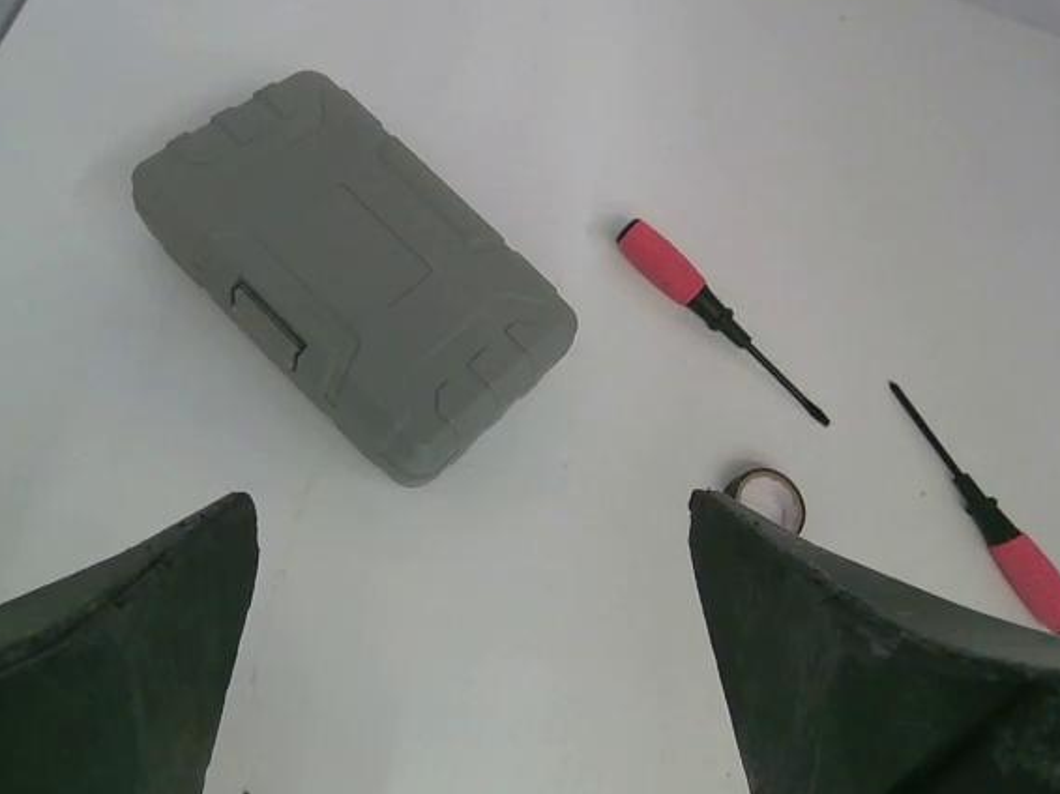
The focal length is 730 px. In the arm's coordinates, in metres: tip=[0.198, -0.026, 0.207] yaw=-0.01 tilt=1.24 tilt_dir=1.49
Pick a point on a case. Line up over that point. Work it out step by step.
Case: pixel (354, 274)
Spot straight below the gripper: (390, 613)
Offset right in the picture: about -0.025 m
Offset up in the picture: about 0.145 m
Picture right, in the arm's axes = (cos(yaw), sin(yaw)) = (cos(-0.01), sin(-0.01)) = (1.000, -0.010)
Picture up, in the arm's axes = (-sin(yaw), cos(yaw)) = (0.010, 1.000)
Move = offset right * picture right + offset up * picture up = -0.025 * (1.000, -0.010) + 0.145 * (0.010, 1.000) = (-0.024, 0.145) m
New position = tip + move = (0.198, -0.026) + (-0.024, 0.145) = (0.174, 0.119) m
Length of the move = sqrt((-0.024)^2 + 0.145^2) = 0.147 m
Lined up before the move (within 0.02 m)? 0.147 >= 0.02, so no
